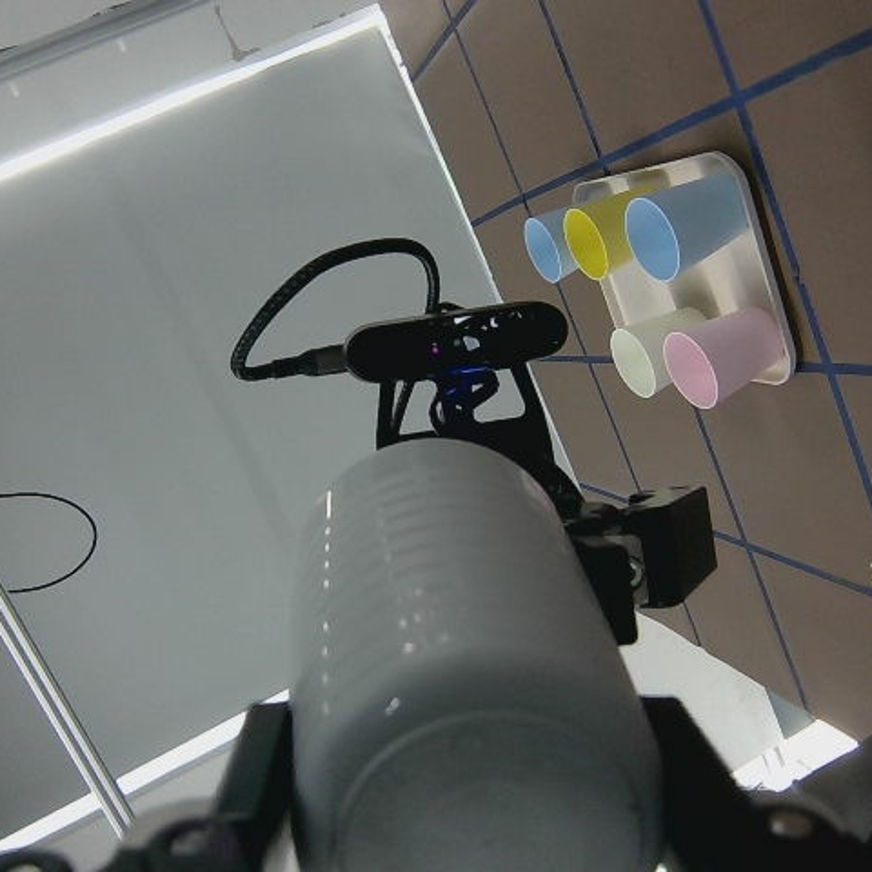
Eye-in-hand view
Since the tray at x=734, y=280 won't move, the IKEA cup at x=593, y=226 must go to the right in the image to meet it.
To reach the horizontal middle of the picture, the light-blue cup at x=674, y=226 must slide left.
